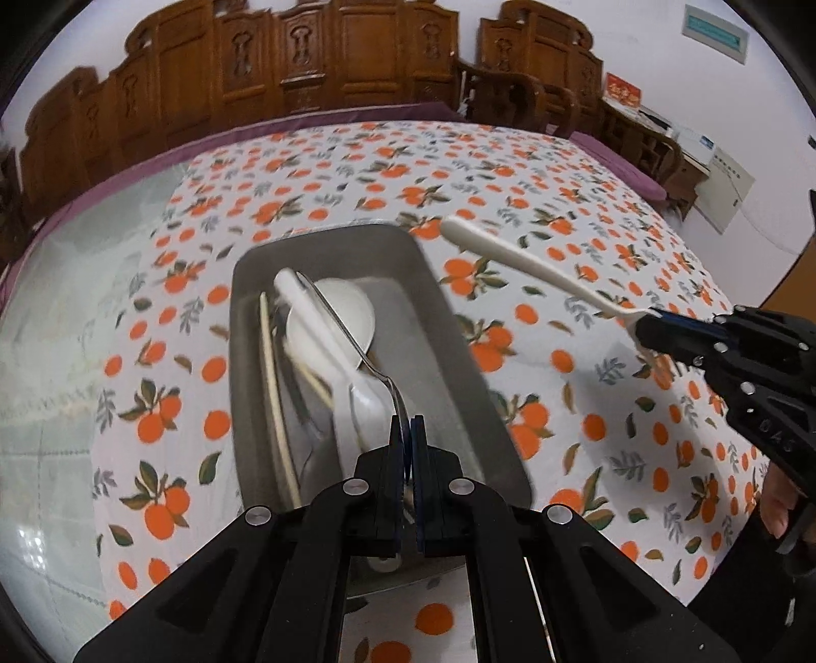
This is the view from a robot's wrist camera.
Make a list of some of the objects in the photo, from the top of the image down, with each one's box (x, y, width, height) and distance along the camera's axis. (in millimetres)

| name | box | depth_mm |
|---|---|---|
| carved wooden chair | [455, 59, 124, 79] | 638 |
| purple seat cushion | [0, 102, 463, 212] | 880 |
| orange print tablecloth | [92, 121, 675, 542] | 176 |
| purple seat cushion | [570, 132, 97, 70] | 785 |
| gray plastic tray | [230, 224, 302, 367] | 219 |
| wooden chopstick | [260, 292, 42, 216] | 180 |

